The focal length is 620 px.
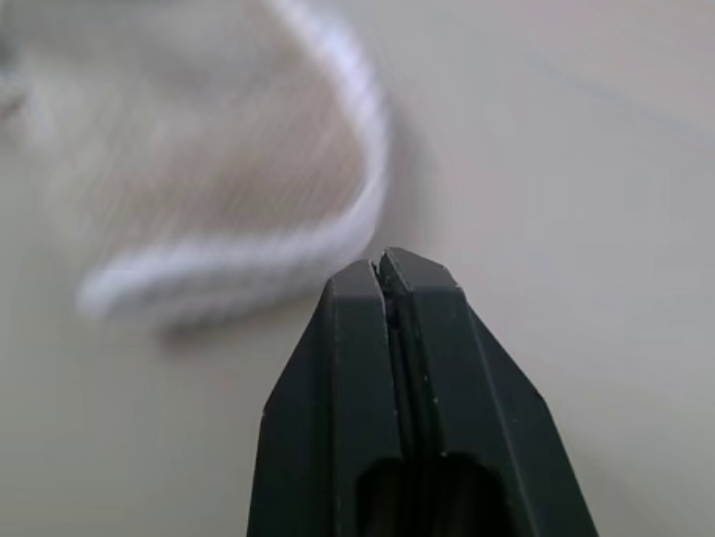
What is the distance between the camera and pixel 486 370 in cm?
6.7

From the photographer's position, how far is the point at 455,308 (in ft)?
0.242

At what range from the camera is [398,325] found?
75 mm

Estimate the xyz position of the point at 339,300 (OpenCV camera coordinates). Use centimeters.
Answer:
(-0.2, 0.4, 7.4)

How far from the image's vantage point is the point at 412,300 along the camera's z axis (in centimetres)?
7.4

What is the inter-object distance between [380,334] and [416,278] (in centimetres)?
1.2

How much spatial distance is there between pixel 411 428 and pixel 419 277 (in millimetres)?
22

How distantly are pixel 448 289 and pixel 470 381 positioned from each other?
1.4 centimetres

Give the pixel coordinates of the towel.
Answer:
(192, 152)

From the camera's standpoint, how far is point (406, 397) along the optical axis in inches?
2.63

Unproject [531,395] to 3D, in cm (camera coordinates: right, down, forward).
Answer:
(1.9, 1.4, 6.8)

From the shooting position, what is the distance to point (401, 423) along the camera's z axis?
64 mm

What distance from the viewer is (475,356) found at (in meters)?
0.068

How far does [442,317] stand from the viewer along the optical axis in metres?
0.072
